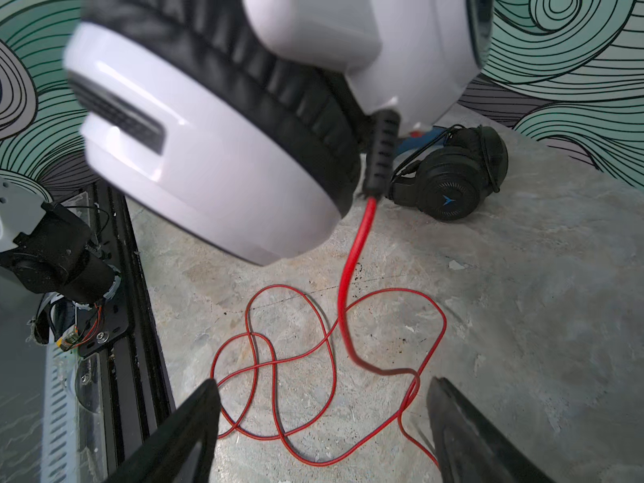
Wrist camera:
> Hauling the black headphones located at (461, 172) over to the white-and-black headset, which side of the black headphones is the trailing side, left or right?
right
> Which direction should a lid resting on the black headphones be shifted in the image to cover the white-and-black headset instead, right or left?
left
